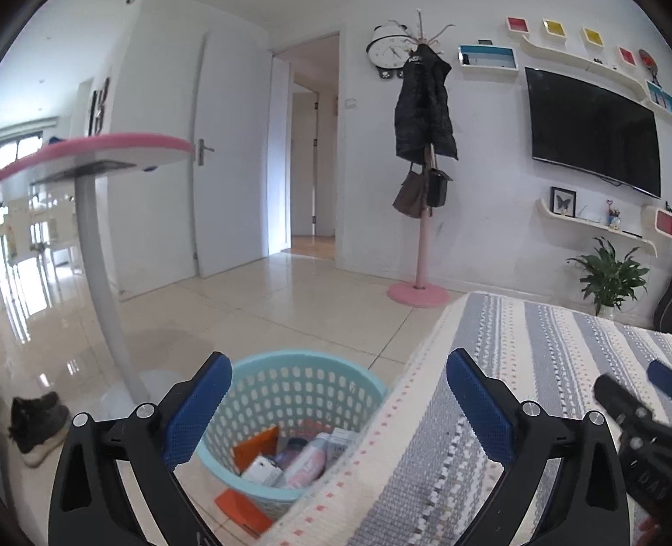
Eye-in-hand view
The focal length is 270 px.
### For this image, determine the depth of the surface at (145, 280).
That's 1.53 m.

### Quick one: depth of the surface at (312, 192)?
It's roughly 3.49 m from the lens.

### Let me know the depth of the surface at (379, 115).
The surface at (379, 115) sits about 1.64 m away.

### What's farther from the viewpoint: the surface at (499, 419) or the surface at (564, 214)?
The surface at (564, 214) is farther.

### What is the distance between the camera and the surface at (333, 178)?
3.35 m, roughly.

